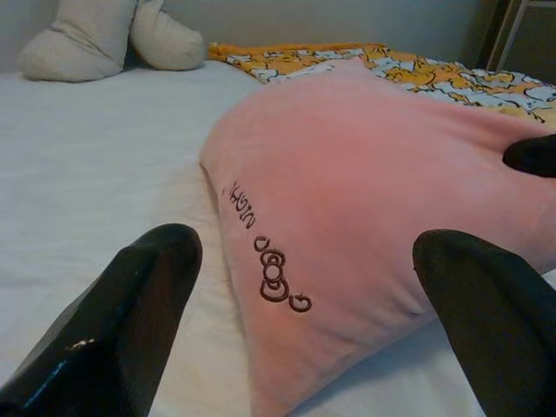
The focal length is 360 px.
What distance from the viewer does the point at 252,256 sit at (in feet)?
0.83

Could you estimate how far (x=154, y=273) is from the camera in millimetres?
72

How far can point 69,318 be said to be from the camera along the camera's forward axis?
0.06 m

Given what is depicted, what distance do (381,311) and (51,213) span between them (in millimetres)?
385

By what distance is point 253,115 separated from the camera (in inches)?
15.04

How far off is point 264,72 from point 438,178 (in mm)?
866

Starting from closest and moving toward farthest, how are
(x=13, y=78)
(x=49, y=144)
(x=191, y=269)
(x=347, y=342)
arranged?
(x=191, y=269)
(x=347, y=342)
(x=49, y=144)
(x=13, y=78)

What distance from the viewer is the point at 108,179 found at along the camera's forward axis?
481 mm

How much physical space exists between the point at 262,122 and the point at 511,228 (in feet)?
0.77

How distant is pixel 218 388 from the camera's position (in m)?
0.24

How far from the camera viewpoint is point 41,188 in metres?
0.45

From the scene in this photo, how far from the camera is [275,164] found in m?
0.29

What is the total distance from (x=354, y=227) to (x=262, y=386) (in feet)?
0.39

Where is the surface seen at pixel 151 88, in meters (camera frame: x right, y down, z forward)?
(-0.321, -0.299, 0.869)

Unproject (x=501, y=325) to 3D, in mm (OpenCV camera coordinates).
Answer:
(42, 22, 68)

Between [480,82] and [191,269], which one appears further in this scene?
[480,82]

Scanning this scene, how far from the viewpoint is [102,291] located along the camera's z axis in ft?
0.21

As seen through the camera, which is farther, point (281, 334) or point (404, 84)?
point (404, 84)

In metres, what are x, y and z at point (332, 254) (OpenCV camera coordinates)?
(0.032, 0.029, 0.226)

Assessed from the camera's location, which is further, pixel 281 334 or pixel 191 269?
pixel 281 334

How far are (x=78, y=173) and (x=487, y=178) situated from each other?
0.50 m

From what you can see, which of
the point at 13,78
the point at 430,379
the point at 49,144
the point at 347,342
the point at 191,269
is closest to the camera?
the point at 191,269

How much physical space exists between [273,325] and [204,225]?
20.1 centimetres
